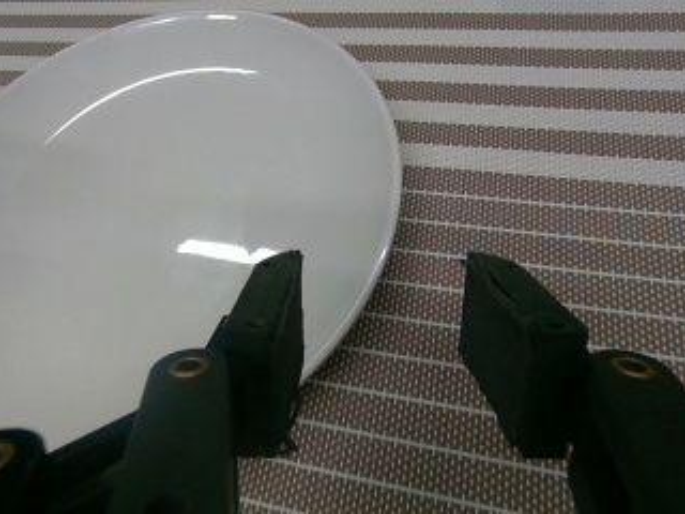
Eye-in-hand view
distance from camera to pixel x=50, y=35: 25.7 cm.
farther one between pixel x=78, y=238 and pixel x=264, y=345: Pixel x=78, y=238.
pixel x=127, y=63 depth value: 22.4 cm.
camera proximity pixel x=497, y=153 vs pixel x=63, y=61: Pixel x=497, y=153.
